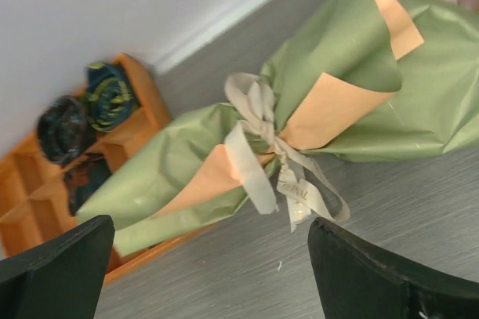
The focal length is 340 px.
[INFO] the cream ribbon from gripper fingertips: 20.9 cm
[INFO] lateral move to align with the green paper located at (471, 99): right by 21.1 cm
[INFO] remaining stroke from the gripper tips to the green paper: 14.2 cm
